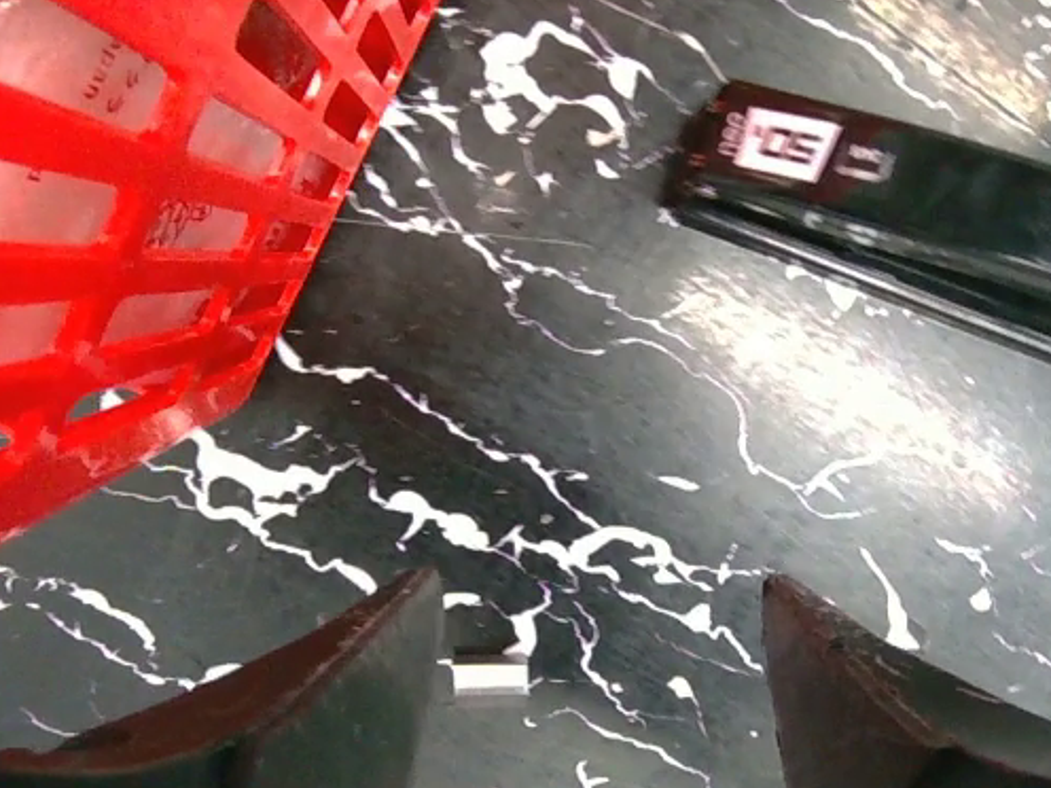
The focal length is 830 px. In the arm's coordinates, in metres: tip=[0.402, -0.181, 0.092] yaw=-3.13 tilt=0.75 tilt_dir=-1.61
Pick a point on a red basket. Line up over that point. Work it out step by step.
Red basket: pixel (22, 448)
Where the gripper would land: (581, 503)
Offset right in the image ≈ -0.080 m
Offset up in the image ≈ 0.025 m
Image right, in the arm's axes = (cos(yaw), sin(yaw)) = (cos(-3.13), sin(-3.13)) = (-1.000, -0.012)
Image up, in the arm's axes = (-sin(yaw), cos(yaw)) = (0.012, -1.000)
Move = offset right · image right + offset up · image up = -0.080 · (-1.000, -0.012) + 0.025 · (0.012, -1.000) = (0.080, -0.024) m
New position = tip + move = (0.402, -0.181) + (0.080, -0.024) = (0.482, -0.205) m
Length of the move = √(0.080² + (-0.024)²) = 0.084 m
Lined up before the move (within 0.02 m)? 0.084 ≥ 0.02, so no
